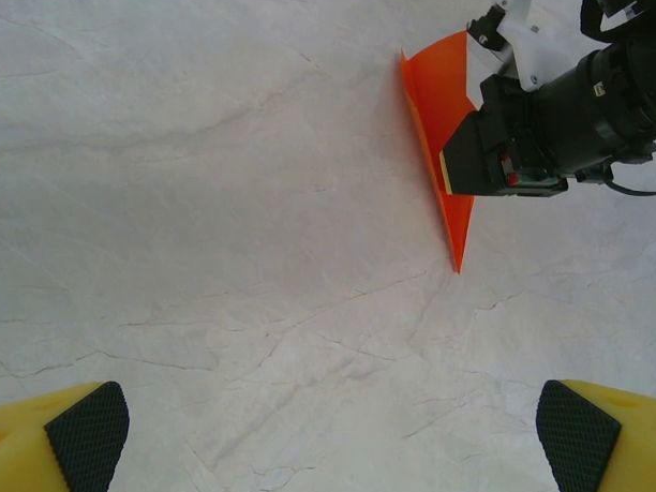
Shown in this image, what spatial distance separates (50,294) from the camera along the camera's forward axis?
0.213 m

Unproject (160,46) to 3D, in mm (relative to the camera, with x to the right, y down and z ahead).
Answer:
(-113, -135, 281)

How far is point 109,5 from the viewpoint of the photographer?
0.894 feet

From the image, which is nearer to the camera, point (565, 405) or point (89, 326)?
point (565, 405)

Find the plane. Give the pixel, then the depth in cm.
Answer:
[432, 104], 35.3 cm

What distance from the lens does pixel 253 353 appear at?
25.0 centimetres

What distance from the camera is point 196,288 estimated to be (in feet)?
0.809

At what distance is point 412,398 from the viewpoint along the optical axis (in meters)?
0.290

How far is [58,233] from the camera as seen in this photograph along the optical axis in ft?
0.729

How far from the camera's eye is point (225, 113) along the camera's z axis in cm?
28.9

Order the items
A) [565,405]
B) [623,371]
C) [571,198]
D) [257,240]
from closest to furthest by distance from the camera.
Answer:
1. [565,405]
2. [257,240]
3. [623,371]
4. [571,198]

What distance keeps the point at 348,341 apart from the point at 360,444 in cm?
6.4

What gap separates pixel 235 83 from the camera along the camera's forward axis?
0.981 feet

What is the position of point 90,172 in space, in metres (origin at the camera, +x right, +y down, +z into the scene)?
(-0.136, -0.042, 0.238)

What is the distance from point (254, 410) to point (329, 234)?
0.125 metres

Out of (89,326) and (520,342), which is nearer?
(89,326)

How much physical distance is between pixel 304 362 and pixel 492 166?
0.549ft

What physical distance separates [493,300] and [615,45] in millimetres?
203
